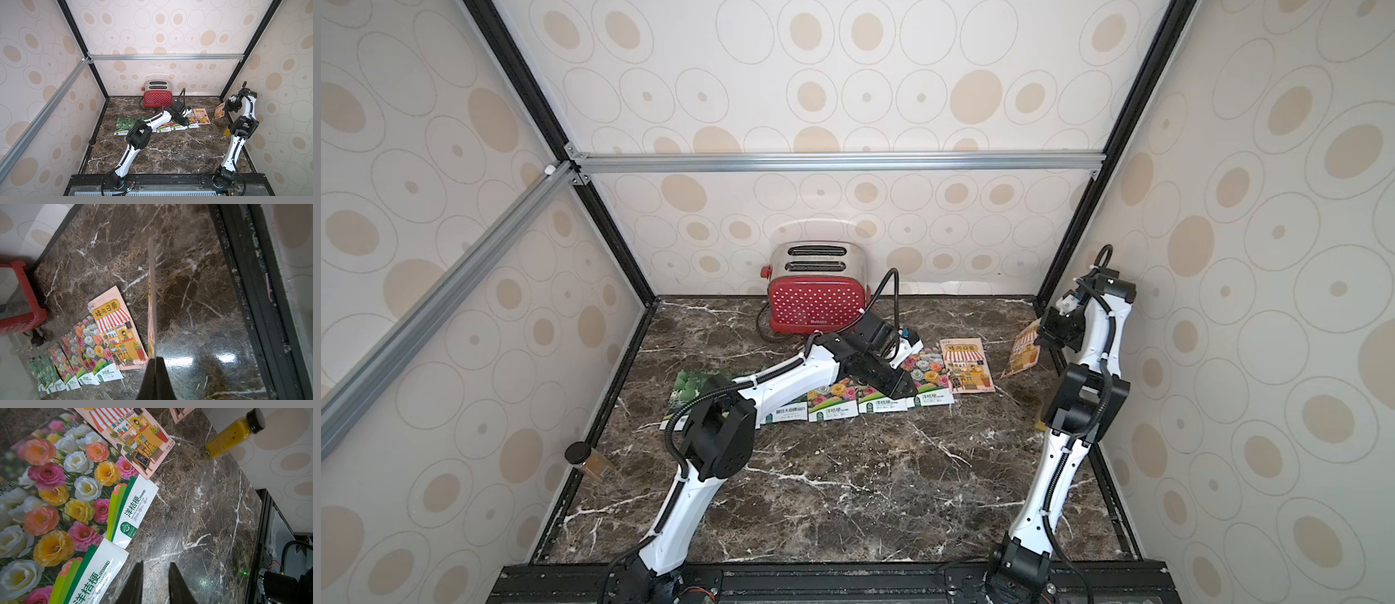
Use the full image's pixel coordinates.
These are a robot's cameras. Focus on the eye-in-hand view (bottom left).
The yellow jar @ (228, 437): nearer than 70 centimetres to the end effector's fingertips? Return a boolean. true
